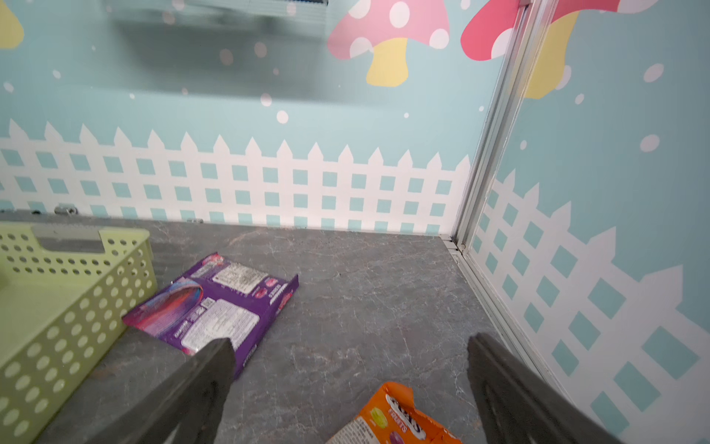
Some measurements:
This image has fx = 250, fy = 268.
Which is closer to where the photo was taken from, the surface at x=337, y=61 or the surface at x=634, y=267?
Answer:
surface at x=634, y=267
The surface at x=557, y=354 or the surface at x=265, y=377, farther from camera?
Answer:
surface at x=557, y=354
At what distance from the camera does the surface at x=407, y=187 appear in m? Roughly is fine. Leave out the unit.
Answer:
0.54
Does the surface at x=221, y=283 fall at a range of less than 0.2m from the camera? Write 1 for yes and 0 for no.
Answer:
0
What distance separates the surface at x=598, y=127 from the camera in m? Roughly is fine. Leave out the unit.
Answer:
0.30
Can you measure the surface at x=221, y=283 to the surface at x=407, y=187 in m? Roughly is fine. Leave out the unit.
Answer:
0.39
